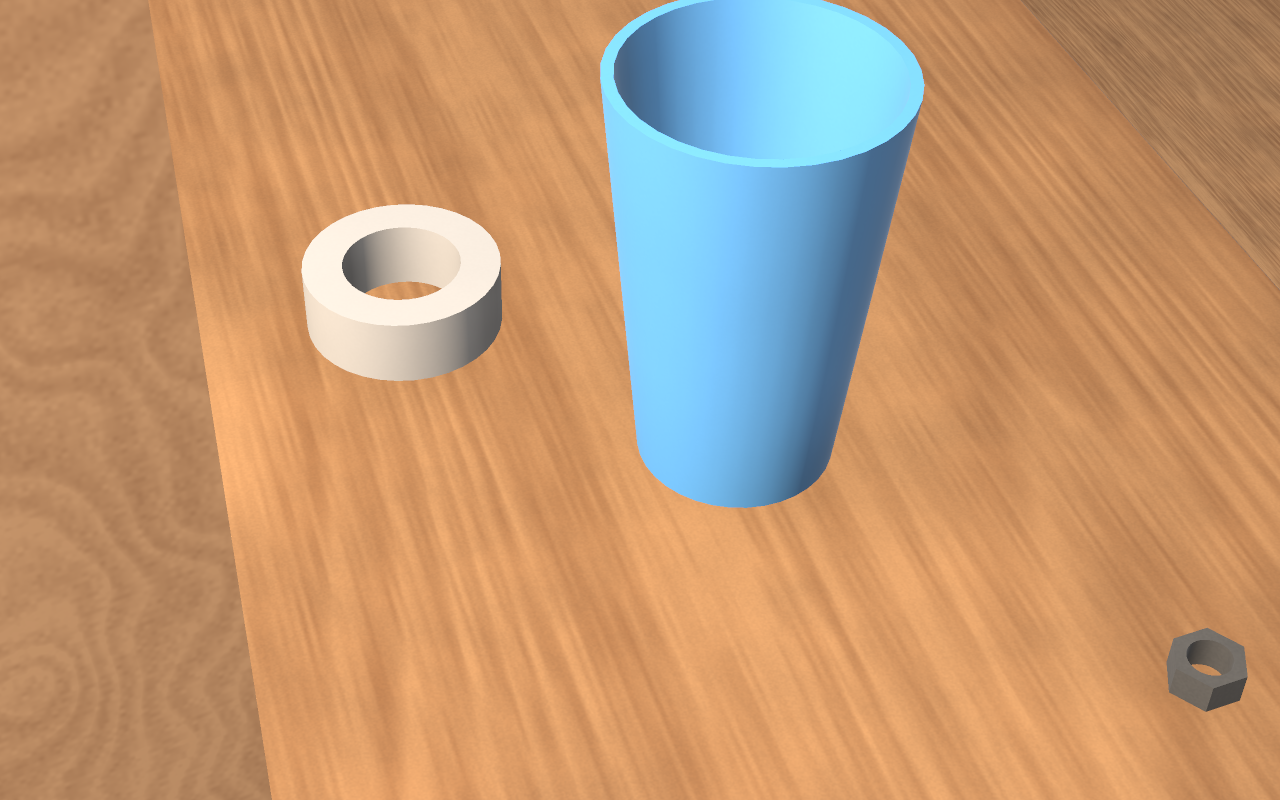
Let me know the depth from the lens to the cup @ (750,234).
About 0.440 meters
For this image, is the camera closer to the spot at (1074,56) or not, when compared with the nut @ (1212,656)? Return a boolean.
False
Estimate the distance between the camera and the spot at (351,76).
About 0.651 meters
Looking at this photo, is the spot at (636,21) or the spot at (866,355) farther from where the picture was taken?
The spot at (866,355)
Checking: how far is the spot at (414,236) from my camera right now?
About 0.562 meters
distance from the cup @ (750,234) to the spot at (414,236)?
About 0.150 meters
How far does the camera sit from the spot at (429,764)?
About 0.445 meters
